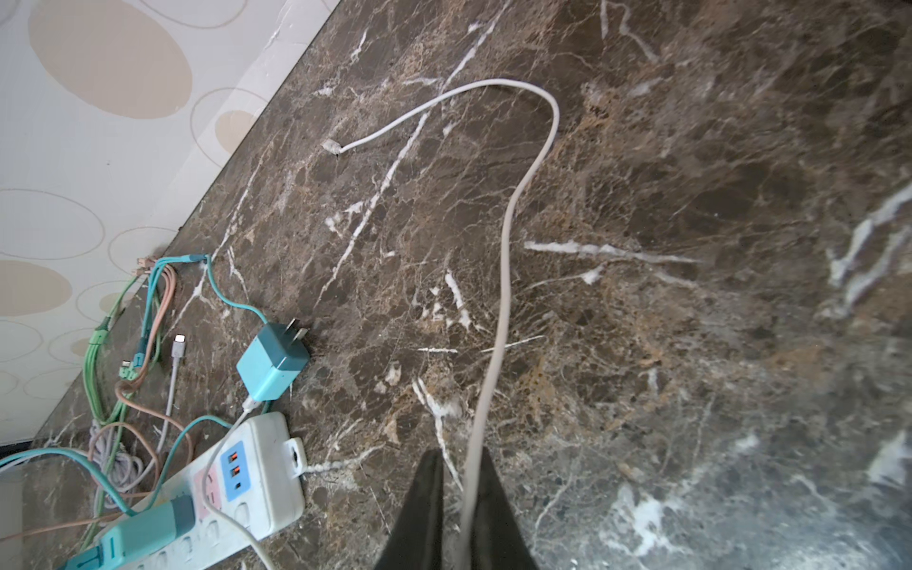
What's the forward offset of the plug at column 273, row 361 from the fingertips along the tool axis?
13.4 cm
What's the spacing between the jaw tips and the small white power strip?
21.8 cm
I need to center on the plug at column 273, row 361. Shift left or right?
left
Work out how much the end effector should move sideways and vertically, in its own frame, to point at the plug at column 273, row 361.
left 13.8 cm / down 7.5 cm
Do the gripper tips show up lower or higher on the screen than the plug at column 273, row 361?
lower
